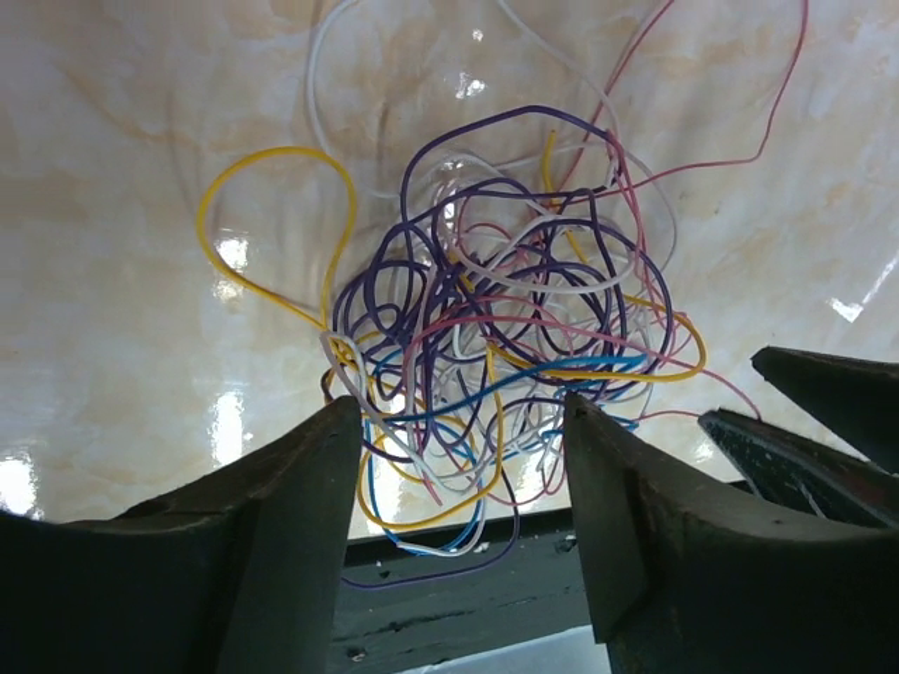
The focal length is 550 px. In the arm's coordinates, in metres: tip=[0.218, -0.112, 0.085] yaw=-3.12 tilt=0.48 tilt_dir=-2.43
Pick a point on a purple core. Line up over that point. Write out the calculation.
Purple core: pixel (464, 267)
Going straight down, the gripper lands at: (388, 290)
Error right in the picture: about 0.029 m
Error up in the picture: about 0.006 m
Picture right, in the arm's axes = (cos(yaw), sin(yaw)) = (cos(-3.12), sin(-3.12)) = (-1.000, -0.022)
Picture up, in the arm's axes = (-sin(yaw), cos(yaw)) = (0.022, -1.000)
Move = error right * picture right + error up * picture up = 0.029 * (-1.000, -0.022) + 0.006 * (0.022, -1.000) = (-0.029, -0.007) m
Goal = tip + move = (0.218, -0.112) + (-0.029, -0.007) = (0.189, -0.119) m
Distance to move = sqrt((-0.029)^2 + (-0.007)^2) = 0.030 m
Already lined up (within 0.02 m)? 0.030 >= 0.02, so no
